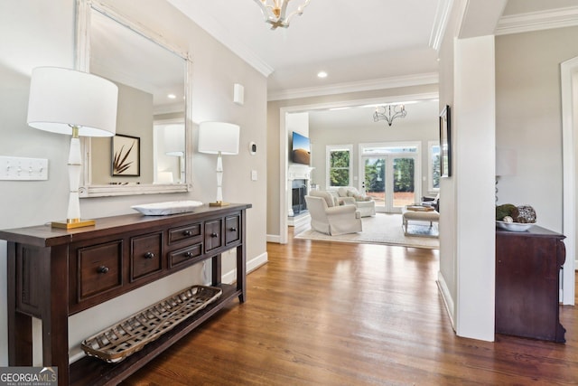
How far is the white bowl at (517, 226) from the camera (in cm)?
202.9
